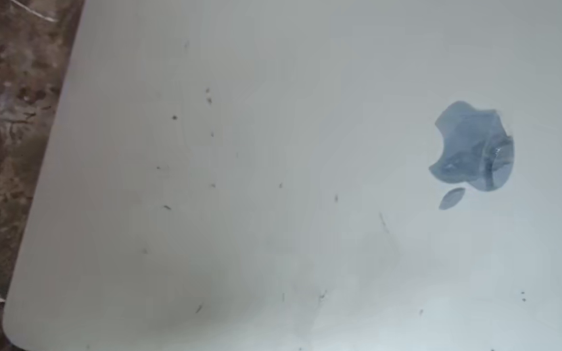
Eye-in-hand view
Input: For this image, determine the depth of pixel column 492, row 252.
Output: Pixel column 492, row 252 sits about 16.1 centimetres away.
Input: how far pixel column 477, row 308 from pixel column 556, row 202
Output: Close to 4.7 centimetres.
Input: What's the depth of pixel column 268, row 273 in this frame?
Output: I'd say 16.1 centimetres.
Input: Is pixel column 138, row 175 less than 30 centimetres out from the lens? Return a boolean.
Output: true
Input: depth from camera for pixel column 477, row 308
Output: Its depth is about 15.8 centimetres.
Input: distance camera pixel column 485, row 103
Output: Around 17.1 centimetres.
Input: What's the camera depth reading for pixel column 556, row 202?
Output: Around 16.4 centimetres.
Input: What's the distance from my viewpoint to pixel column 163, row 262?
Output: About 16.2 centimetres.
